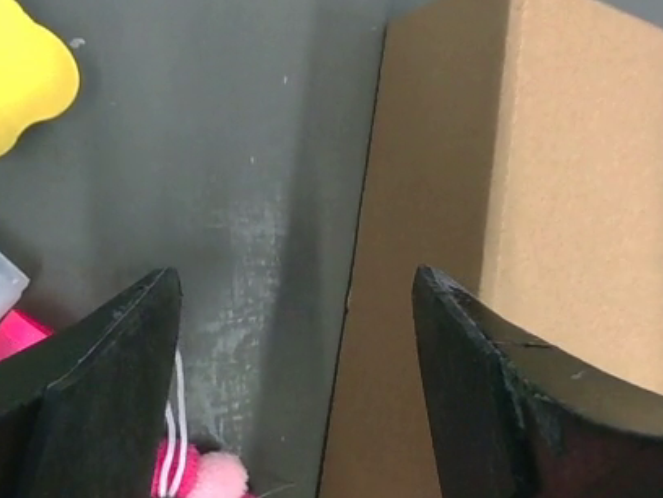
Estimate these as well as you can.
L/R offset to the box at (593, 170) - 8.1 centimeters right
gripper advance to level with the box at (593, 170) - 3.7 centimeters
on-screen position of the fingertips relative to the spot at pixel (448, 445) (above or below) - above
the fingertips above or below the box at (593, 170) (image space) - below
